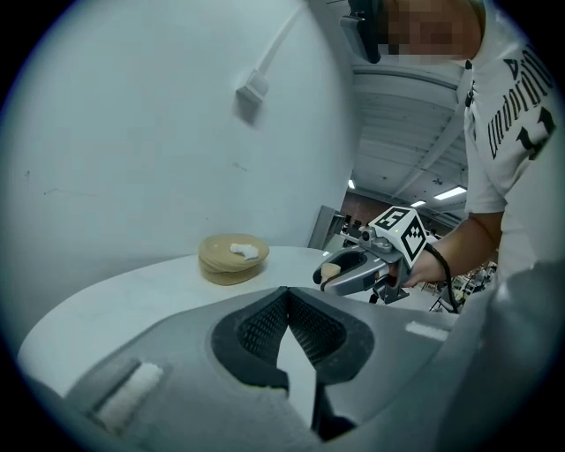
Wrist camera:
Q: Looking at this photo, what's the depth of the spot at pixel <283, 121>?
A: 20.0 inches.
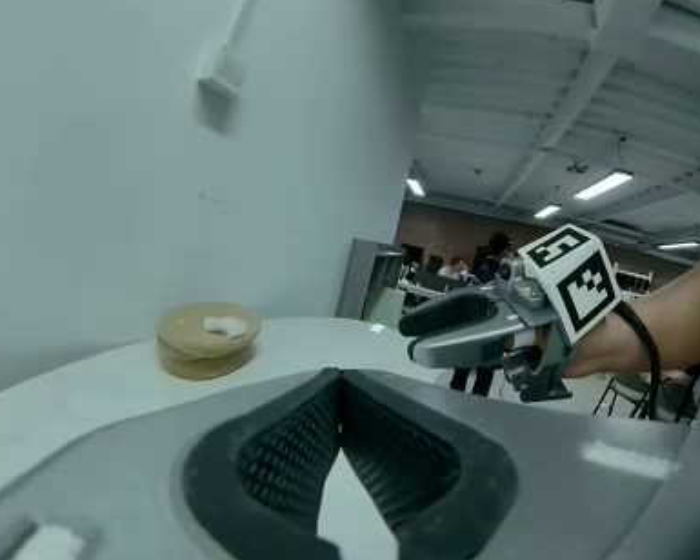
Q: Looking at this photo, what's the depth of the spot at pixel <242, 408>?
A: 3.0 inches.
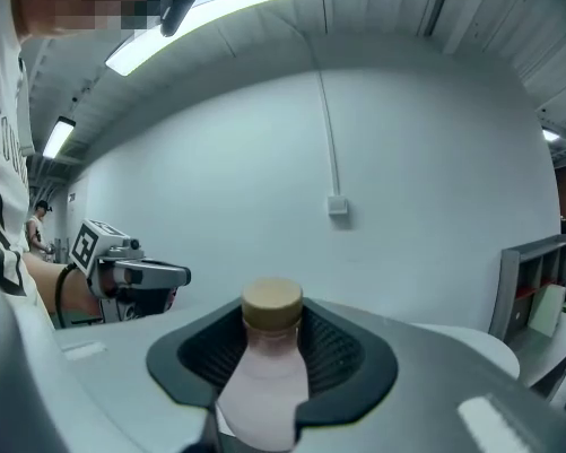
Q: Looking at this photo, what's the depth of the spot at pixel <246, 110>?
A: 37.0 inches.
